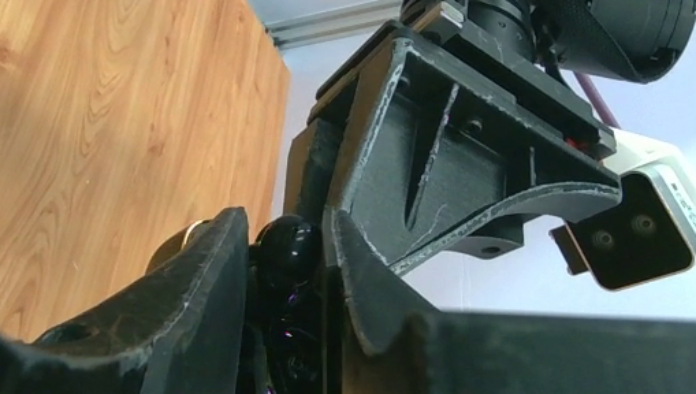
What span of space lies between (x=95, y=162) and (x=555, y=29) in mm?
350

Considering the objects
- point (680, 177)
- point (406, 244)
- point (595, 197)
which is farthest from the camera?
point (680, 177)

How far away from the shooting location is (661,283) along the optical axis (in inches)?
23.81

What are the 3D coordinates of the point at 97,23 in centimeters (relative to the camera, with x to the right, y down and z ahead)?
(-20.9, -14.4, 46.3)

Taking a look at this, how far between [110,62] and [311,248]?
410mm

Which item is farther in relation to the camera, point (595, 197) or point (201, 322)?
point (595, 197)

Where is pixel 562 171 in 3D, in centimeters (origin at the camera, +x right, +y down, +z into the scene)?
(7.3, -0.9, 20.7)

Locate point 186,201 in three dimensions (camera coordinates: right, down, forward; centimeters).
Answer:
(-16.0, 0.4, 56.9)

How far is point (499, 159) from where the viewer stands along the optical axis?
20.5 cm

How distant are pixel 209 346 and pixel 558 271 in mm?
580

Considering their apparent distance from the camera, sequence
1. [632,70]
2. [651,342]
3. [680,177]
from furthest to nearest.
1. [632,70]
2. [680,177]
3. [651,342]

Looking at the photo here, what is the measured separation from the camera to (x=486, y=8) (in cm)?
22.8

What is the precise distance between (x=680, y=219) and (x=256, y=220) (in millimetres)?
538

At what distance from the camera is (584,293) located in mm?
608

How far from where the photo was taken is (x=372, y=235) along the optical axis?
16.3 centimetres

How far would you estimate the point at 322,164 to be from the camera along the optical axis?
199 millimetres

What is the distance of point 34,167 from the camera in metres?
0.390

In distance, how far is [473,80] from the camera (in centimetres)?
18.8

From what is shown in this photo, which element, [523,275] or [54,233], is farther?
[523,275]

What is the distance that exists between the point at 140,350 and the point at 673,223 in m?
0.221

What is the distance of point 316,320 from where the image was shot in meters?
0.134

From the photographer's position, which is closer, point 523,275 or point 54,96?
point 54,96
